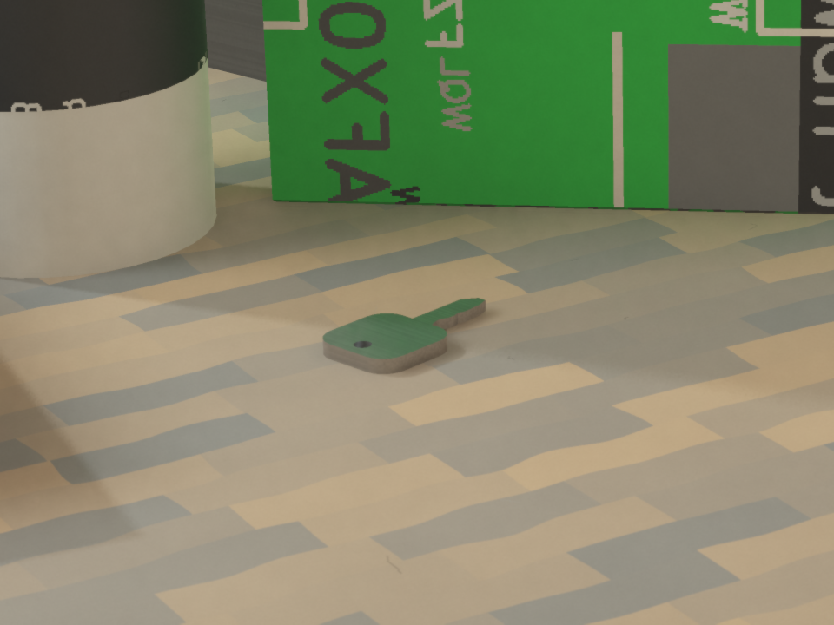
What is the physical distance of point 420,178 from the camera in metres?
0.763

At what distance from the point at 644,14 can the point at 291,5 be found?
0.276ft

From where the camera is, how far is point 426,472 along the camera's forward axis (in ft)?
2.026

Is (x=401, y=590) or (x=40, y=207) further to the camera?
(x=40, y=207)

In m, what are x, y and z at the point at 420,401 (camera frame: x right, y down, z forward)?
(0.001, 0.018, 0.651)

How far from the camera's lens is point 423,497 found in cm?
60.7

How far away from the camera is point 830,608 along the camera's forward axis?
1.828 ft

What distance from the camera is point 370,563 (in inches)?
22.84

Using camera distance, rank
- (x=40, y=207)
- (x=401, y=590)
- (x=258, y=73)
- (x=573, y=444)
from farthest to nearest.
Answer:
(x=258, y=73) → (x=40, y=207) → (x=573, y=444) → (x=401, y=590)

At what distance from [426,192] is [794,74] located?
0.306 ft

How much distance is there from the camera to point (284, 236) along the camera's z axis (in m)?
0.748

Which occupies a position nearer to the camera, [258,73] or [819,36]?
[819,36]

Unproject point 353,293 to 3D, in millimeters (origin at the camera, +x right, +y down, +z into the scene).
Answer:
(-14, -4, 711)

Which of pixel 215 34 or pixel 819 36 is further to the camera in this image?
pixel 215 34

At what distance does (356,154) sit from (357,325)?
0.090 metres

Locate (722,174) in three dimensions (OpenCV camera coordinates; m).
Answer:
(0.072, -0.033, 0.750)

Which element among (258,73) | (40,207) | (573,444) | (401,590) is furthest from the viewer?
(258,73)

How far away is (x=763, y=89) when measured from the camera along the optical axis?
741mm

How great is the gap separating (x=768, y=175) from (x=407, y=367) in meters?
0.126

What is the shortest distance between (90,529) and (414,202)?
0.191m

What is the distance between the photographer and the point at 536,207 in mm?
761

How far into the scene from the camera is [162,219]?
2.409 feet

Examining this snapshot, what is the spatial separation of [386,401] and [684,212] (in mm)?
132
